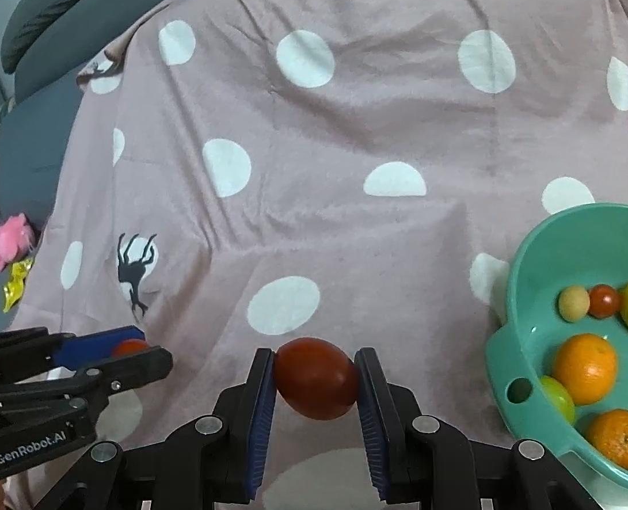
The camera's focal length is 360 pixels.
What depth would a depth sensor at the camera report for the surface at column 410, row 88, in millimeters? Return JSON. -> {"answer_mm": 344}
Which is nearest the camera out of the surface at column 309, row 187 and the surface at column 390, row 371? Return JSON. -> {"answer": "surface at column 390, row 371"}
Of the surface at column 149, row 34 and the surface at column 320, row 484, which has the smaller depth? Return JSON. -> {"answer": "surface at column 320, row 484"}
The surface at column 486, row 69 — depth, in millimeters? Return JSON. -> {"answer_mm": 313}
The surface at column 486, row 69 is how far from the surface at column 390, row 371, in millimeters? Return JSON. -> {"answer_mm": 322}
